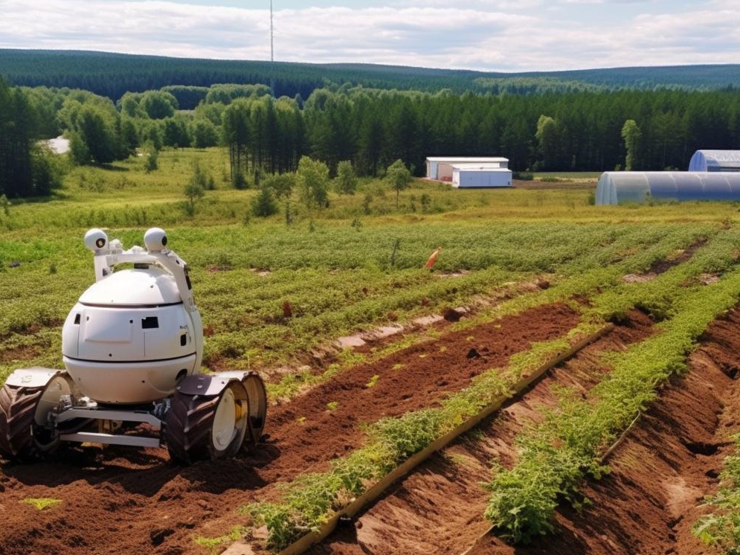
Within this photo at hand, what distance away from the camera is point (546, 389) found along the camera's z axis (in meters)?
16.6

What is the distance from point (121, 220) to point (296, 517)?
189 feet

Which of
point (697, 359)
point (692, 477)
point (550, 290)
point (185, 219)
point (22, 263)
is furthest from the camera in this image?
point (185, 219)

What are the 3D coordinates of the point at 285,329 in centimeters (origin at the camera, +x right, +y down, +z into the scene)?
(-192, 119, 2136)

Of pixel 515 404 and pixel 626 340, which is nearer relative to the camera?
pixel 515 404

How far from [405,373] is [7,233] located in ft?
153

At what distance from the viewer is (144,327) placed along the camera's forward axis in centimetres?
1158

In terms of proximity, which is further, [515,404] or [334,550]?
[515,404]

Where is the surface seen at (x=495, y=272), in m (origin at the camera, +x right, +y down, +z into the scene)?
(4.53, -0.17, 33.50)

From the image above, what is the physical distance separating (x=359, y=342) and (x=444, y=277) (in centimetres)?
1195

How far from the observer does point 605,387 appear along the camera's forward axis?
1643cm

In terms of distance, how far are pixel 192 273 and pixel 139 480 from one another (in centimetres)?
2213

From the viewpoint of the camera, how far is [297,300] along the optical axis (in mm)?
26120

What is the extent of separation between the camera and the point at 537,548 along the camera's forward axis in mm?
9873

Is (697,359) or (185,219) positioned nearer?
(697,359)

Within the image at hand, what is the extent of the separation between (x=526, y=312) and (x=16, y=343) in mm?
12375

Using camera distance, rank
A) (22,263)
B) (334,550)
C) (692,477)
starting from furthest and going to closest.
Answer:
(22,263) > (692,477) > (334,550)

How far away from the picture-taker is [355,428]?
14.1 metres

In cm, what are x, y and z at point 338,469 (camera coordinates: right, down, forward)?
(-37, 225, 1095)

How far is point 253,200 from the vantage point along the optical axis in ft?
225

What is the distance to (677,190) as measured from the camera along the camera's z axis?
7337 cm

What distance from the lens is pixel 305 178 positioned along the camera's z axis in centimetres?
7011

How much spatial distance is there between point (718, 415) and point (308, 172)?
5539 centimetres
